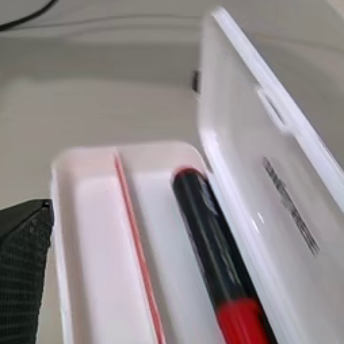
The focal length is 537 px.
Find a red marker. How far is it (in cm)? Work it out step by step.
Pixel: (224, 270)
Edge pixels: (205, 283), (243, 269)
Size in pixels = sqrt((243 - 205)^2 + (283 - 269)^2) = 40 px
True size: about 1.9 cm
Depth = focal length * true size / size in pixels = 537 * 1.9 / 40 = 25.5 cm
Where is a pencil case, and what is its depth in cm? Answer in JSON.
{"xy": [145, 292], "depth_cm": 25.8}
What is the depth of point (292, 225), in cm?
22.0
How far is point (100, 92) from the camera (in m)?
0.381
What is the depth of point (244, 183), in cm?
26.6
